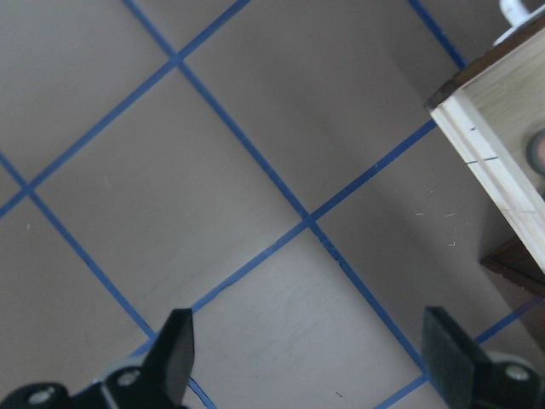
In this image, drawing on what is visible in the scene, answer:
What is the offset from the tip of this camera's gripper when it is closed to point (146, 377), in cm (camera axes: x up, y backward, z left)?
(1.2, 5.6, 4.6)

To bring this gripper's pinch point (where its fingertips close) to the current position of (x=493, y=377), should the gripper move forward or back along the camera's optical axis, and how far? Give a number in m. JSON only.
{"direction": "back", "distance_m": 0.059}

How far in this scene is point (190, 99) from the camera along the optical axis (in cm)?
46.4

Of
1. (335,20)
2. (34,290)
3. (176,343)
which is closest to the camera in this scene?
(176,343)

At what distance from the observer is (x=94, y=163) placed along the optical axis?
0.477 metres

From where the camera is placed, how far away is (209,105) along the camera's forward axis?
463 mm

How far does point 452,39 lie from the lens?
1.453 feet

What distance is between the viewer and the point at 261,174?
18.28 inches

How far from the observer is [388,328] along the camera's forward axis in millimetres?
466

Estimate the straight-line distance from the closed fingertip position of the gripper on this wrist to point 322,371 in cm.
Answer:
34.8

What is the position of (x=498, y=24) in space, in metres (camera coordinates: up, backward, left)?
(0.201, -0.439, -0.249)

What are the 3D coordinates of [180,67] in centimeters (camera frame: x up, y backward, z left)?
(16.0, -46.3, 11.3)

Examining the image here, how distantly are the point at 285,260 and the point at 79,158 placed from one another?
27.9 cm

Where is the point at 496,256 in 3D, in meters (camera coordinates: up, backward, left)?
(-0.060, -0.452, -0.254)

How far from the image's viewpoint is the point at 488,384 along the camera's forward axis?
9.9 cm

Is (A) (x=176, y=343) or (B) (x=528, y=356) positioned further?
(B) (x=528, y=356)

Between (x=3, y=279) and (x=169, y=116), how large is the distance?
0.951ft

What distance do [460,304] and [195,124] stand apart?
0.375 metres

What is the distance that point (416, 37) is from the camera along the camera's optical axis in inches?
17.50

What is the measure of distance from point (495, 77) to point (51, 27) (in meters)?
0.483

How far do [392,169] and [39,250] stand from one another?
1.439ft

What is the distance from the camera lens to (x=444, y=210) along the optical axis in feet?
1.489

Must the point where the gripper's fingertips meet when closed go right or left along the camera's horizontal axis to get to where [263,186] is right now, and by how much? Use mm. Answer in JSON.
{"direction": "left", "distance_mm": 27}

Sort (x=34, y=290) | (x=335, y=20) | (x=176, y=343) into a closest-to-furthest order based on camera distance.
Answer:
(x=176, y=343), (x=335, y=20), (x=34, y=290)

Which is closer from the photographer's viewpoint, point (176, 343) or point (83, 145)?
point (176, 343)

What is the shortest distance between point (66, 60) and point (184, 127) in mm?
163

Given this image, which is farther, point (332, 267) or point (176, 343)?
point (332, 267)
